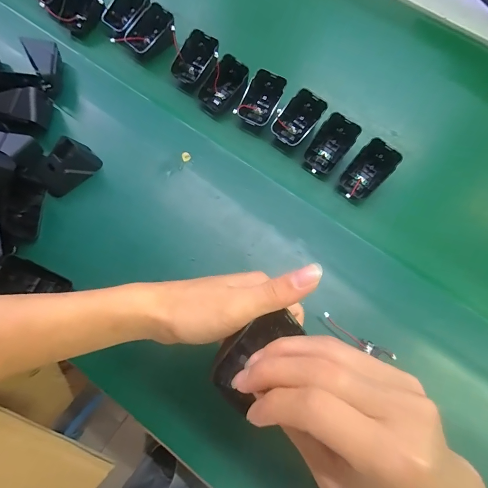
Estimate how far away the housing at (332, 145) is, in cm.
39.2
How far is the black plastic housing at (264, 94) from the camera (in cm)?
40.7
